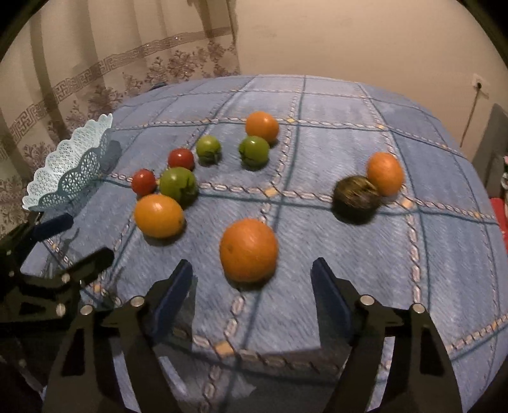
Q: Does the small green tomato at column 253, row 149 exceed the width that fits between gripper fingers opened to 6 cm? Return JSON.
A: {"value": false}
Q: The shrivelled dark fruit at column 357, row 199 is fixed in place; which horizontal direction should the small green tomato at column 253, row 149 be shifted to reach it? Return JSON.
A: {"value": "right"}
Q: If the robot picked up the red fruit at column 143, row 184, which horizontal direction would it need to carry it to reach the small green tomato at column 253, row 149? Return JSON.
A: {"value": "right"}
